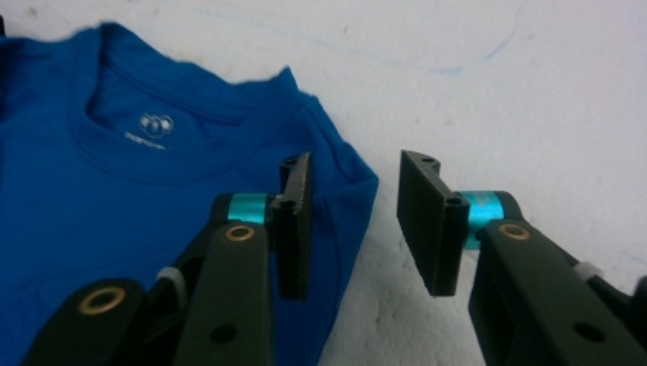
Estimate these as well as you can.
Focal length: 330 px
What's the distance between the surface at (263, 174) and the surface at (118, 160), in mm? 74 millimeters
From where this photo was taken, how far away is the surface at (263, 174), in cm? 12.4 centimeters
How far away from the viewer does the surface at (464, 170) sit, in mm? 126 millimeters
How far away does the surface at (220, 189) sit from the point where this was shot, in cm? 13.3 centimeters
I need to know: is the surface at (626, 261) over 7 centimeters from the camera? yes
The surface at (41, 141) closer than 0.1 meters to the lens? no
